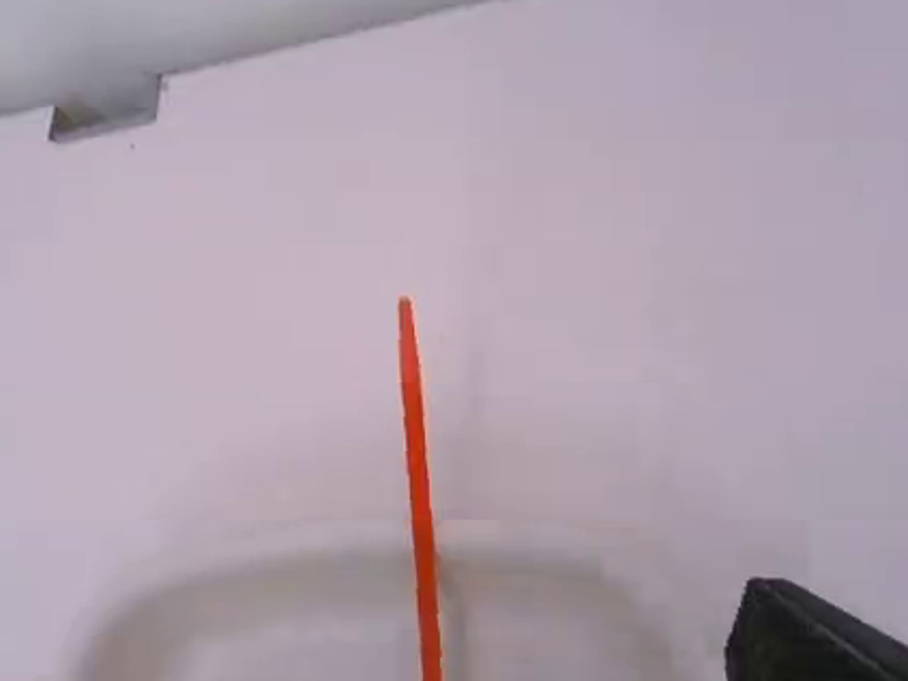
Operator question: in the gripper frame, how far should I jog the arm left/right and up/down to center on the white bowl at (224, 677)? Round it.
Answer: left: 4 cm / down: 16 cm
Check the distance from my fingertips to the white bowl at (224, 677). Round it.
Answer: 21 cm
